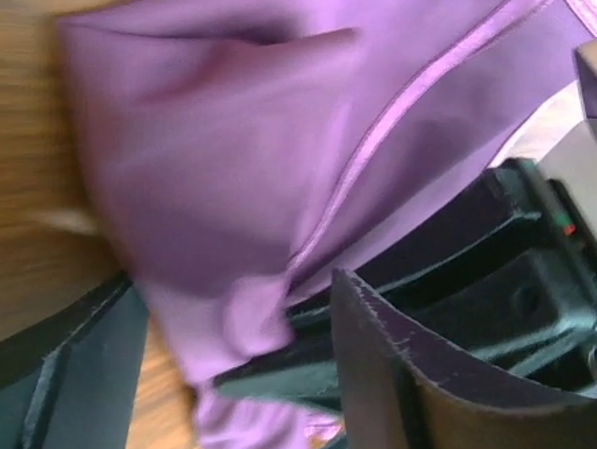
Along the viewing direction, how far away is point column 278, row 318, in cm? 17.7
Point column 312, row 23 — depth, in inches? 4.9
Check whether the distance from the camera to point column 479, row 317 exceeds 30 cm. No.
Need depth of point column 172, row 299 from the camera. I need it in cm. 15.0
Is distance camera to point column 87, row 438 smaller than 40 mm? No.
